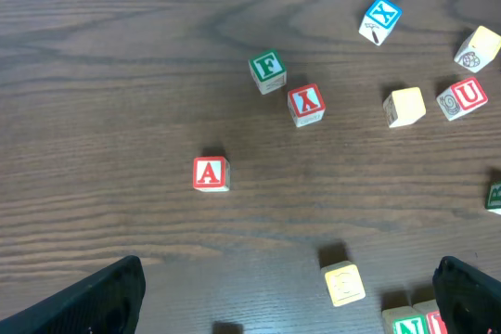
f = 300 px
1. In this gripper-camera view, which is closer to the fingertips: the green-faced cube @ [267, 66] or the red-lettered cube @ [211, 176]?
the red-lettered cube
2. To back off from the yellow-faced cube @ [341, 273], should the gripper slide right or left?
left
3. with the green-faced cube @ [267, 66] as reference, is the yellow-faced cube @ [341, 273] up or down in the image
down
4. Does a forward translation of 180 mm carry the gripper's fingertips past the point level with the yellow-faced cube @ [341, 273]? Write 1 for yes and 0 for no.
1
